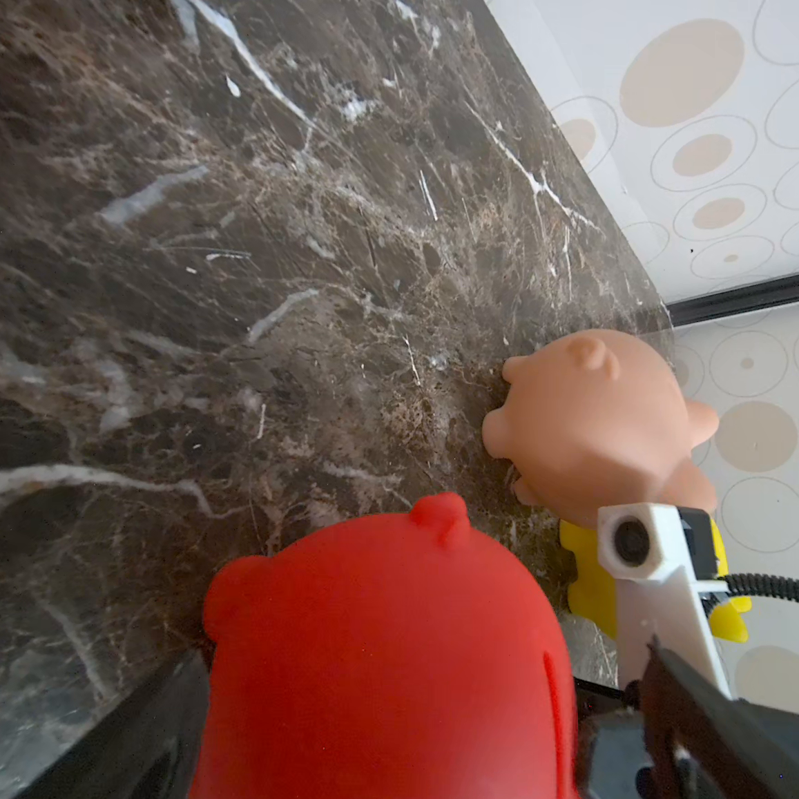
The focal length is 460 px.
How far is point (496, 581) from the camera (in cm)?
12.9
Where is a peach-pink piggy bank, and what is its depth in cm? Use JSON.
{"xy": [595, 427], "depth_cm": 24.2}
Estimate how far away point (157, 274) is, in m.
0.148
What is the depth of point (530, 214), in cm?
37.4
